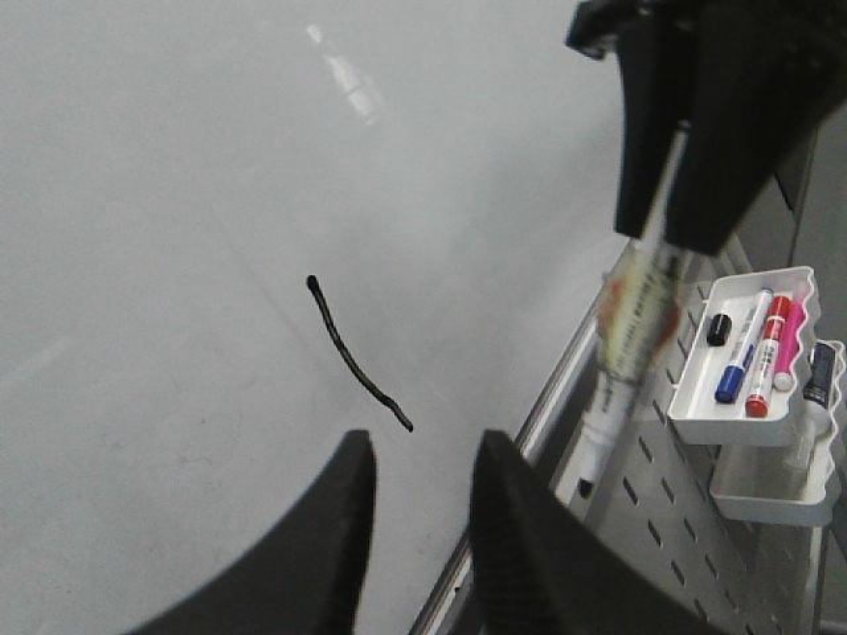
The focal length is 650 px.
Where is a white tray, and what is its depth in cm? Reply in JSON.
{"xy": [704, 422], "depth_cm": 50.0}
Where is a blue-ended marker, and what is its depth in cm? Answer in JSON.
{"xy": [755, 323], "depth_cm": 57.2}
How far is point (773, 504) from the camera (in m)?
0.512
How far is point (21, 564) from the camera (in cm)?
19.3
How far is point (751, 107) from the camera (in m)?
0.191
